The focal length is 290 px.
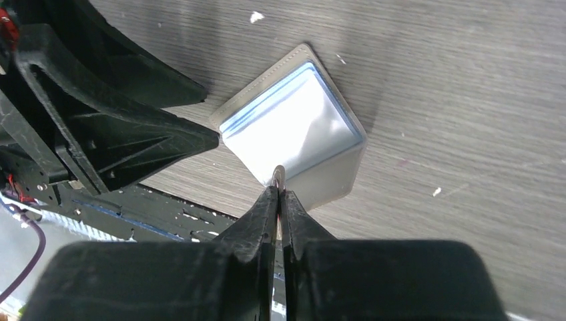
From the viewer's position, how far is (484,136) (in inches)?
7.50

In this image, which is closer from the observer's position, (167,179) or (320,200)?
(320,200)

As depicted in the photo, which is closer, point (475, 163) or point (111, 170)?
point (111, 170)

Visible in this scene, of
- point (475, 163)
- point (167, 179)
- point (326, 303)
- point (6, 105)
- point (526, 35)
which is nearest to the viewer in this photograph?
point (326, 303)

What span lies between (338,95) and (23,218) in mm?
518

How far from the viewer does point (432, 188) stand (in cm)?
22.0

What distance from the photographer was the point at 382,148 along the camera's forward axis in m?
0.217

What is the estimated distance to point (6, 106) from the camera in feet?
0.412

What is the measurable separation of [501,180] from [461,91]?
73mm

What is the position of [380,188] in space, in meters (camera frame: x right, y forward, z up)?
(0.077, 0.233, -0.022)

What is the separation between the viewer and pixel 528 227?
0.692ft

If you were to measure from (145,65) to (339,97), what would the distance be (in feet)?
0.448

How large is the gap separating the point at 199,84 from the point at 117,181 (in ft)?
0.337

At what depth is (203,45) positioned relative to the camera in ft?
0.729

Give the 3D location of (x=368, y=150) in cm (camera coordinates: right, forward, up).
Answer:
(6.4, 22.1, 0.9)

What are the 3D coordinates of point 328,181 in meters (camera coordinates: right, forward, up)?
(0.036, 0.235, -0.016)

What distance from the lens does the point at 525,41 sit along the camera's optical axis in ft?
0.528

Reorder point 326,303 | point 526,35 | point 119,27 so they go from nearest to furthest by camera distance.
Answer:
point 326,303 < point 526,35 < point 119,27

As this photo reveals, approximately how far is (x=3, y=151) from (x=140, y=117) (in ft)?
1.133

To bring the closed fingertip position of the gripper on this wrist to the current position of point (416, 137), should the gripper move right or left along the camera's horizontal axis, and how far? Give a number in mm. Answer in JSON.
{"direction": "right", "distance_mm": 97}

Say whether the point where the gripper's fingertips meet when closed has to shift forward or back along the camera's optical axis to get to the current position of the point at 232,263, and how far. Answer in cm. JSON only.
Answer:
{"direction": "back", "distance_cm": 10.7}

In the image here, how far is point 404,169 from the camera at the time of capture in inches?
8.65

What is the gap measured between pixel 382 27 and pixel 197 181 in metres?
0.217

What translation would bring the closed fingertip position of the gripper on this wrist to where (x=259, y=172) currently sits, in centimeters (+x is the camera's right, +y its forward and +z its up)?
(-1.8, 10.3, 0.7)

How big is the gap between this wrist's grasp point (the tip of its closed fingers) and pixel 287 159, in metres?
0.089

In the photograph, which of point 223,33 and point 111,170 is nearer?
point 111,170

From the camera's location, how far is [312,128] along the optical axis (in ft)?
0.715
